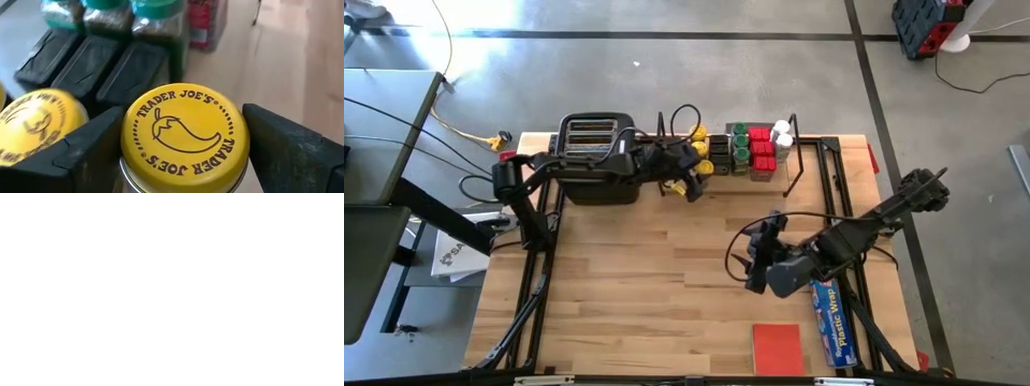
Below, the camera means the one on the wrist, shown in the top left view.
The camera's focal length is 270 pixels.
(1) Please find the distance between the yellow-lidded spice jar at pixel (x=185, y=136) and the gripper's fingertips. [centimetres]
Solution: 2.3 cm
